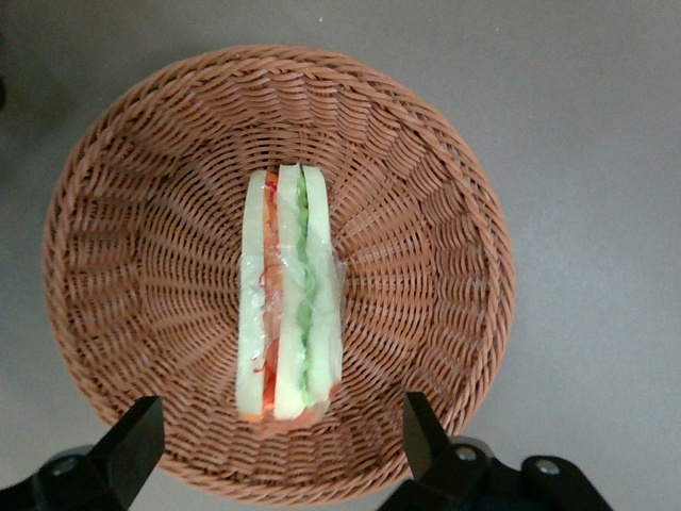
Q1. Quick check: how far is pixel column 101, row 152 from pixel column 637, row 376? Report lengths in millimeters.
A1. 398 millimeters

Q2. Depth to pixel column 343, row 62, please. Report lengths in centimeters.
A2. 22.4 centimeters

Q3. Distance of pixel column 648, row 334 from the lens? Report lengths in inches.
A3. 11.8 inches

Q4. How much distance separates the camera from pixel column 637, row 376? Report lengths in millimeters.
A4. 307 millimeters

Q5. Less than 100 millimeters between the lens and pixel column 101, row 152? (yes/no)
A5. no

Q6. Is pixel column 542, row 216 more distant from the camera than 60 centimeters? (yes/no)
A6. no

